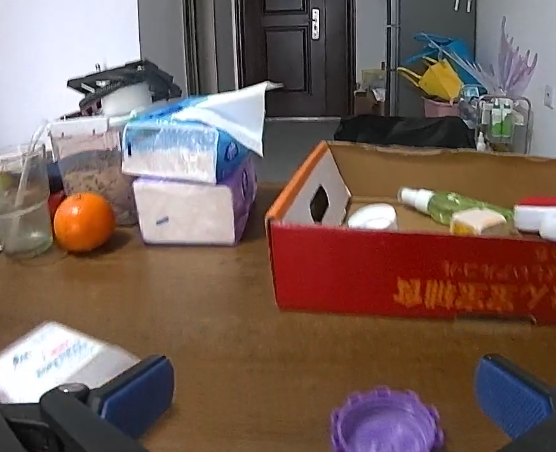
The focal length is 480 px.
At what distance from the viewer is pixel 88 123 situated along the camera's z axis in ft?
1.516

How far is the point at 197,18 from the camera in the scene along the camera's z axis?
369.3 cm

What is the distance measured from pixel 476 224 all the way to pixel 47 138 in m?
0.449

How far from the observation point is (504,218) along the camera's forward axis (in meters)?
0.383

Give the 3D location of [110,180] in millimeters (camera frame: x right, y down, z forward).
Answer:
(-183, -50, 493)

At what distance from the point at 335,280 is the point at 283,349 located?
0.196 ft

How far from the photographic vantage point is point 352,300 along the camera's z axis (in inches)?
12.96

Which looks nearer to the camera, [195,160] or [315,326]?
[315,326]

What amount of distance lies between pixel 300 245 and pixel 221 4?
430.6 centimetres

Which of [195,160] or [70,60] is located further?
[70,60]

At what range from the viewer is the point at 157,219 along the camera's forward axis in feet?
1.483

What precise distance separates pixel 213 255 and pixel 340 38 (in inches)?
174.33

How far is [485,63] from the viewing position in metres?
2.482

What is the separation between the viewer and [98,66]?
2566 mm

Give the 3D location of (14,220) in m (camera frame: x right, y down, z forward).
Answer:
(-0.277, -0.007, 0.444)

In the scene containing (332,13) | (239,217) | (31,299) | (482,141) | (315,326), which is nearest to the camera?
(315,326)

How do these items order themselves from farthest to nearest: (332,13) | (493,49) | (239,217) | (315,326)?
(332,13) > (493,49) > (239,217) > (315,326)

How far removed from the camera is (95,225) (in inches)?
17.52

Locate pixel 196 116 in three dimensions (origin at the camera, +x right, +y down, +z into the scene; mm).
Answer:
(-76, -101, 430)

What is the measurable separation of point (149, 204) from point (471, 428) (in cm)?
34.3

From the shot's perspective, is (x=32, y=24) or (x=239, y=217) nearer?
(x=239, y=217)

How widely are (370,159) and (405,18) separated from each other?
2.607 metres

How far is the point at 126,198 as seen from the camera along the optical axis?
49.9cm
